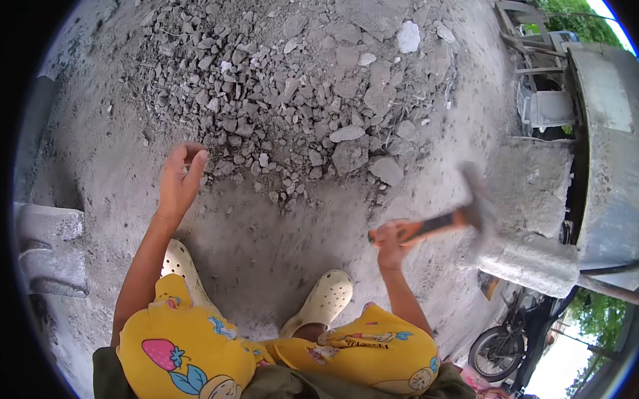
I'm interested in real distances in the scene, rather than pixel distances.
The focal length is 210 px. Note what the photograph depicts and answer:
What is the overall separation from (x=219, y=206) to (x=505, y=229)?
983 millimetres

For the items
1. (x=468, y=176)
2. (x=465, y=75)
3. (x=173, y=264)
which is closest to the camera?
(x=468, y=176)

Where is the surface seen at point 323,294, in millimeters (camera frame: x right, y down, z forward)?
(6, 225, 473)

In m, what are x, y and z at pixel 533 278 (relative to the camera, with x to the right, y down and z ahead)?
(0.789, 0.302, 0.441)

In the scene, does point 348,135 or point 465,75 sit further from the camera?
point 465,75

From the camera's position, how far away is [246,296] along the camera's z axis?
17.57 inches

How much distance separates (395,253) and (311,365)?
0.229 meters

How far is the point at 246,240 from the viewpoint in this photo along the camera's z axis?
0.427 meters

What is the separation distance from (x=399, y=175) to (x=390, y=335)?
1.315 ft

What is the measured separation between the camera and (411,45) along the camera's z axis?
0.323 metres

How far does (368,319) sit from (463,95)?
826 millimetres

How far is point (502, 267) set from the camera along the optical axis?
0.589 metres

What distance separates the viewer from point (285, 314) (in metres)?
0.497

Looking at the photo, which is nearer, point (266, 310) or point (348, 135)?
point (348, 135)

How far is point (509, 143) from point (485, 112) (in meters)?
0.229

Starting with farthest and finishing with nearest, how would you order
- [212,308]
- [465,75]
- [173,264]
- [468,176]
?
[465,75] > [212,308] > [173,264] > [468,176]

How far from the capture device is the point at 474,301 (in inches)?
40.54

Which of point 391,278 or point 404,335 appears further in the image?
point 391,278

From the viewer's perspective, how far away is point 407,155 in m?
0.549

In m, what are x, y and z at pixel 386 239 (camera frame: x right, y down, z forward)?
(0.113, 0.067, 0.344)

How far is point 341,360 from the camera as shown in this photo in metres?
0.216

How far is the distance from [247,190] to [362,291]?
42.4cm

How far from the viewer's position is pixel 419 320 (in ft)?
1.117
